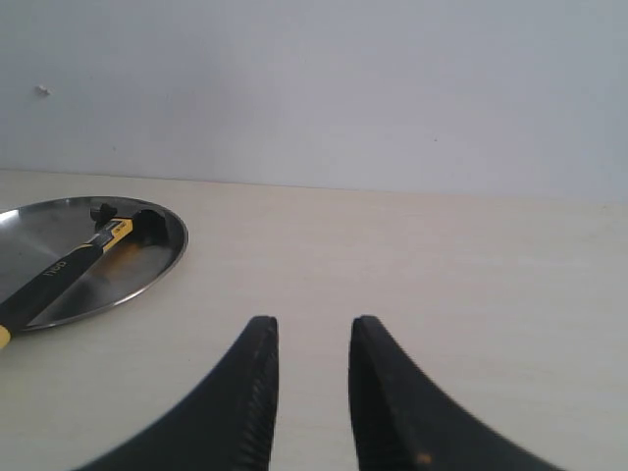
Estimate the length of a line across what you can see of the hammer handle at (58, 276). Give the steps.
Real size ≈ 2.7 cm
Endpoints: (49, 266), (68, 287)
Size in pixels = √((68 - 49)² + (287 - 266)²) = 28 px
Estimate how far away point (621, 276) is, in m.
0.512
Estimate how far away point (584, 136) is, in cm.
61.9
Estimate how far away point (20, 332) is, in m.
0.412
